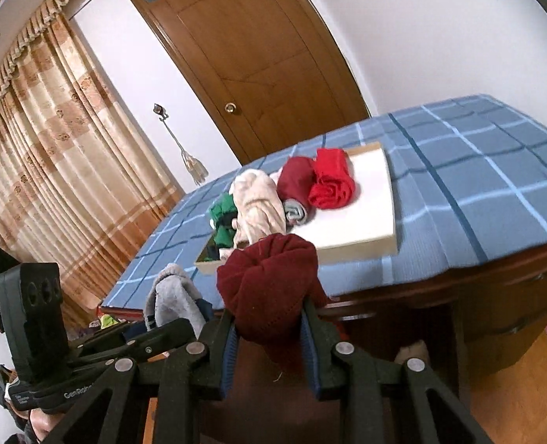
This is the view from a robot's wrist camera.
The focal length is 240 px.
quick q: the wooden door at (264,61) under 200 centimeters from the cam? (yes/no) Yes.
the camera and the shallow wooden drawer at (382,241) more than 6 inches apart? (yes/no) Yes.
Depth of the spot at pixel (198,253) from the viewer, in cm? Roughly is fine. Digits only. 47
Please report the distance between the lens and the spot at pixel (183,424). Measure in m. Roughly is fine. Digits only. 0.04
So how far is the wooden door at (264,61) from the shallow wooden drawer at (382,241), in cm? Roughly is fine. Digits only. 137
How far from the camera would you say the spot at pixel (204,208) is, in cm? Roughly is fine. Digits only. 67
